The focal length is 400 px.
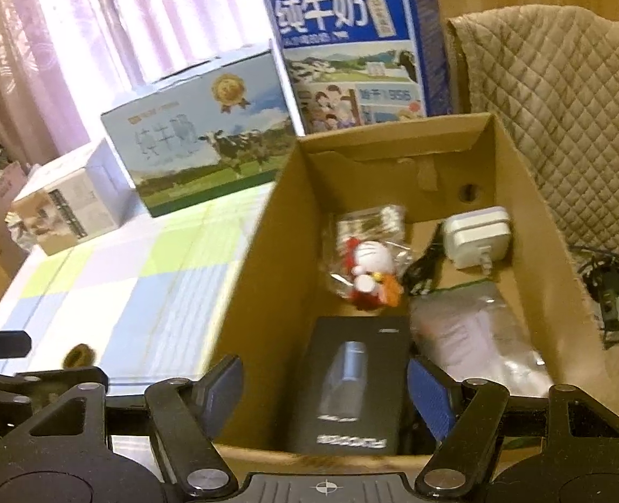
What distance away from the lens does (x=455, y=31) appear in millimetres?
499

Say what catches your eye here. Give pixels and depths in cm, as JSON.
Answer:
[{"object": "white charger", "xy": [477, 236], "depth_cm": 34.0}, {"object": "silver bag", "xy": [477, 341], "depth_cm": 26.0}, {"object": "red-and-white plush toy", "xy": [372, 270], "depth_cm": 34.0}, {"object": "brown tape roll", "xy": [79, 355], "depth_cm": 42.7}, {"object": "open cardboard box", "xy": [532, 216], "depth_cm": 27.1}, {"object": "black product box", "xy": [355, 379], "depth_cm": 27.8}]

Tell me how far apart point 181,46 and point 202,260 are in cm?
117.2

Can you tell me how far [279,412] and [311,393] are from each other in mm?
33

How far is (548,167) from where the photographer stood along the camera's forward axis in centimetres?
60.7

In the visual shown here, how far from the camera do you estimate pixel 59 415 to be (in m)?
0.070

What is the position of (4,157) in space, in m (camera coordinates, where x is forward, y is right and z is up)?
(1.234, -1.217, 0.386)

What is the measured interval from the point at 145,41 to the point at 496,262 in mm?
1464

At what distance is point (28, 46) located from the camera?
123.7 centimetres

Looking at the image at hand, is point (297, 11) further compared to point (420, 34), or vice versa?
point (297, 11)

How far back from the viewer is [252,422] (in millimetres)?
248

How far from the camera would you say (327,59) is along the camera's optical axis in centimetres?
51.3

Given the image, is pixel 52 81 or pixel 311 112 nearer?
pixel 311 112

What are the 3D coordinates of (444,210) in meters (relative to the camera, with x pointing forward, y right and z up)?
(0.442, 0.154, 0.048)

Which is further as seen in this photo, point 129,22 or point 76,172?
point 129,22

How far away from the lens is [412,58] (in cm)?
44.5

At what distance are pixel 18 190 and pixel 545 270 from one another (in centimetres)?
158.5

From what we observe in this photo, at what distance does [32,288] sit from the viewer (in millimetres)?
595
